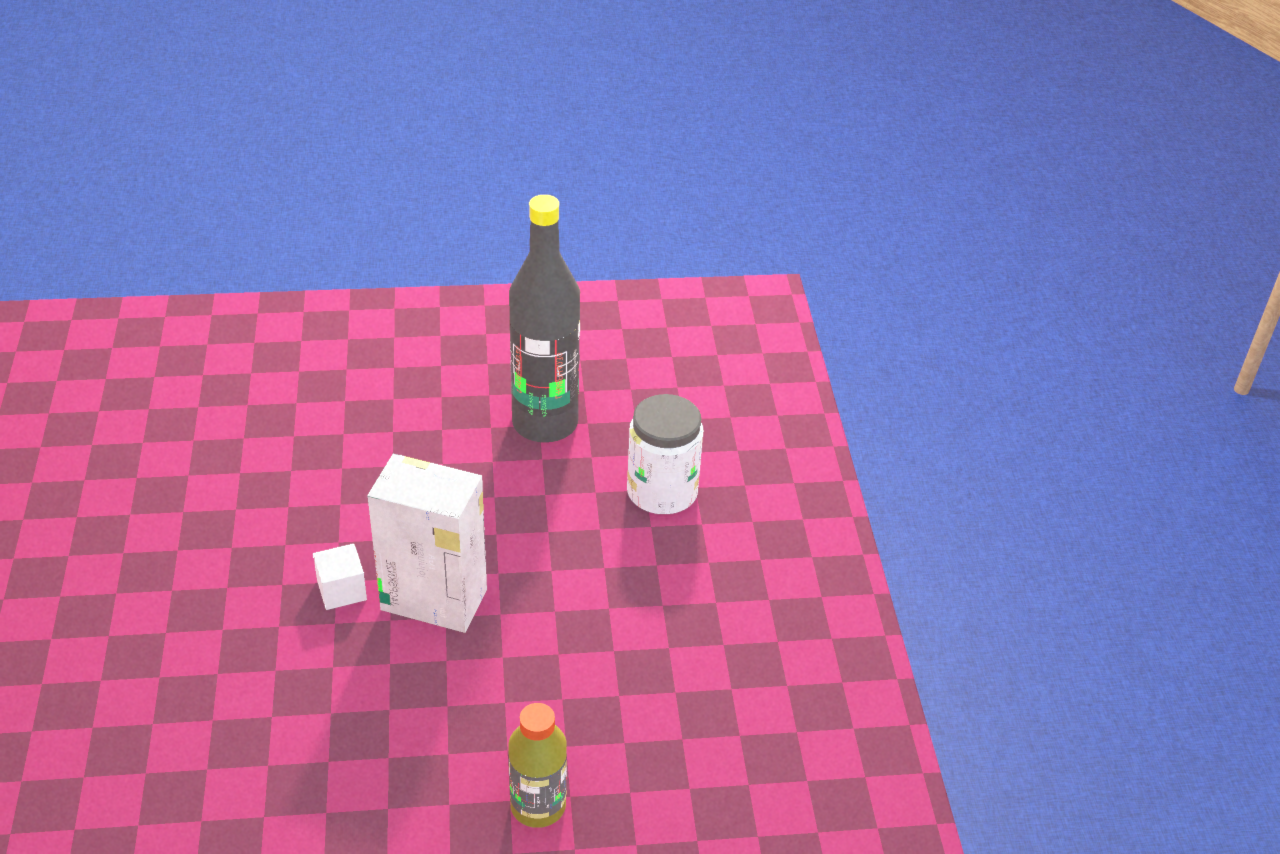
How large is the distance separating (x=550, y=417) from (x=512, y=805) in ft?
1.601

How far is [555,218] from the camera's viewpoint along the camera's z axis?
162.3cm

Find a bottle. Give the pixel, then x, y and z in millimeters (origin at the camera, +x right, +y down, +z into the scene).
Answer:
(544, 333), at (-101, -99, 1690)

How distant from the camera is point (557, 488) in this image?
1748 mm

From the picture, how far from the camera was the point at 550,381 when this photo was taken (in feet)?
5.702

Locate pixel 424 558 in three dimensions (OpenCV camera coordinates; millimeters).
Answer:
(-208, 127, 1536)

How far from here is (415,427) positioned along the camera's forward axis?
1.810 m

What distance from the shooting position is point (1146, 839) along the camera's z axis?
230.3 cm

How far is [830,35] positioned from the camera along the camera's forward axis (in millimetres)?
3947

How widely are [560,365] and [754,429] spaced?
0.250 m

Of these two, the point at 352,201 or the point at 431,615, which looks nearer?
the point at 431,615

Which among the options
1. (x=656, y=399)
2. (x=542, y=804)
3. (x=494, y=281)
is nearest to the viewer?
(x=542, y=804)

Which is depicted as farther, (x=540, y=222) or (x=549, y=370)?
(x=549, y=370)

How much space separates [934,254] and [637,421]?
178.9 cm

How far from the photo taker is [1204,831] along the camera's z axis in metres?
2.316

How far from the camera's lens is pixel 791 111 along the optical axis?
3686 millimetres

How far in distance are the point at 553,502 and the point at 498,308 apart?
1.114 feet

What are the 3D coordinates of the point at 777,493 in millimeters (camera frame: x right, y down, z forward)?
(151, 73, 1755)

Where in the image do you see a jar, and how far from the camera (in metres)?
(664, 454), 1.657 metres
